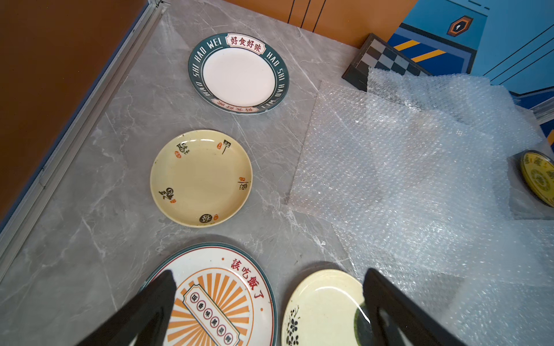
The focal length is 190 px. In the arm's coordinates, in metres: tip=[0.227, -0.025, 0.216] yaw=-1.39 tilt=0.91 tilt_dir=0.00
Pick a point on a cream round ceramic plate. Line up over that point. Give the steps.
Cream round ceramic plate: at (200, 173)
Where the gripper would land: (239, 268)
Error right in the picture ≈ -0.070 m
Error up in the picture ≈ 0.130 m
Picture right, in the arm's axes = (cos(yaw), sin(yaw)) = (cos(-1.39), sin(-1.39)) = (0.180, -0.984)
Picture up, in the arm's axes = (-sin(yaw), cos(yaw)) = (0.984, 0.180)
Move = error right * picture right + error up * picture up = -0.070 * (0.180, -0.984) + 0.130 * (0.984, 0.180) = (0.115, 0.092) m
Target = tip + move = (0.227, -0.025) + (0.115, 0.092) = (0.342, 0.067) m
Distance to move = sqrt(0.115^2 + 0.092^2) = 0.147 m
Lined up already (within 0.02 m)? 0.147 >= 0.02, so no
